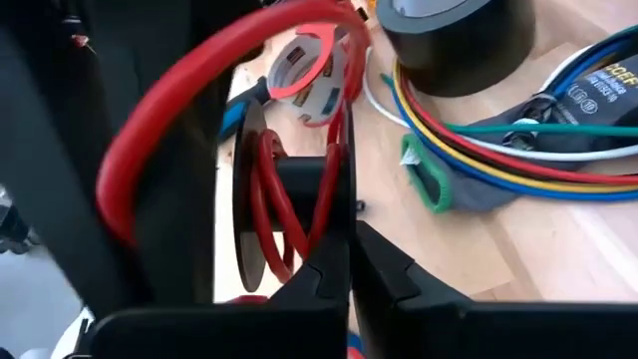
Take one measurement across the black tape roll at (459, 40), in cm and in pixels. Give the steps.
True size ≈ 10.4 cm
Edges: (394, 48), (532, 48)
Size in pixels = 532 - 394 = 138 px
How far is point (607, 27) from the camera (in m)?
0.223
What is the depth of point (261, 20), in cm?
6.2
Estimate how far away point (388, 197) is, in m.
0.263
